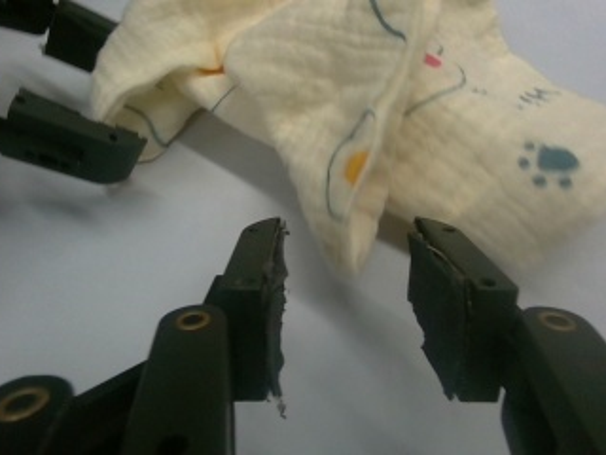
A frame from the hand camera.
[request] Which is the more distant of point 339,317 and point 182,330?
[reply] Point 339,317
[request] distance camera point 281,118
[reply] Roughly 13.2 centimetres
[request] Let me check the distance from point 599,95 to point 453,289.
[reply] Roughly 15.9 centimetres
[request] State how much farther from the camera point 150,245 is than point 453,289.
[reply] Roughly 7.7 centimetres
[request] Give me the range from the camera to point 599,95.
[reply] Roughly 17.4 centimetres
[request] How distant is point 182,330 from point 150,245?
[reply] Roughly 9.2 centimetres
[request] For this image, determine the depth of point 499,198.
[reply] Roughly 11.4 centimetres
